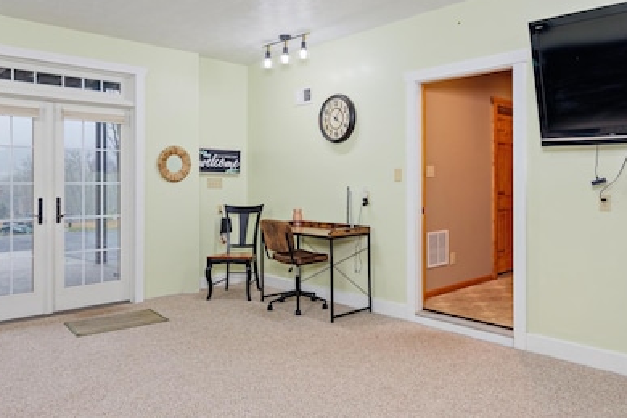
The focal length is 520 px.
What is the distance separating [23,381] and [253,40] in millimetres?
3609

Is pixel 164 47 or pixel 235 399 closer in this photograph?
pixel 235 399

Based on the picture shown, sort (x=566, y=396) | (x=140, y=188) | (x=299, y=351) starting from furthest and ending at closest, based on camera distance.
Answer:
(x=140, y=188) > (x=299, y=351) > (x=566, y=396)

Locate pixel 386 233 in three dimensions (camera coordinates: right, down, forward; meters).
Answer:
(0.69, 0.24, 4.86)

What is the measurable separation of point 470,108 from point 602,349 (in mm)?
3037

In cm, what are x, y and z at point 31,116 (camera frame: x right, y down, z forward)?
(-258, -84, 494)

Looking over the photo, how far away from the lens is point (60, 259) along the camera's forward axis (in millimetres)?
5092

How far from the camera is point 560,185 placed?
3.59 m

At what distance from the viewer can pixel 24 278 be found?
4.94 meters

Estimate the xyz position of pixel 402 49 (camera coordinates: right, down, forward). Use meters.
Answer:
(0.80, -1.41, 4.66)

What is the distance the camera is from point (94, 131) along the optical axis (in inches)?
210

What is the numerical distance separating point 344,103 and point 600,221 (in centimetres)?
261

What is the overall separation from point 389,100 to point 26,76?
330cm

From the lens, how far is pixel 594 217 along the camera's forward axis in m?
3.42

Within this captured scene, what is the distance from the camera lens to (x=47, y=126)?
5.01 meters

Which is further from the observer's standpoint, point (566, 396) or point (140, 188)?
point (140, 188)

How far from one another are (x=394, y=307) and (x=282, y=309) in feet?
3.64

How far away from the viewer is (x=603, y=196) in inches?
132

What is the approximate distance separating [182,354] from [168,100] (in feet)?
9.74

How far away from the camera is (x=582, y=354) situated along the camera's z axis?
3.46 metres

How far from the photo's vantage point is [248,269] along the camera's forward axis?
17.9ft

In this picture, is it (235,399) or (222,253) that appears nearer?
(235,399)

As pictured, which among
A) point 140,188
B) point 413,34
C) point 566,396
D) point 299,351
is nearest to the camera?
point 566,396
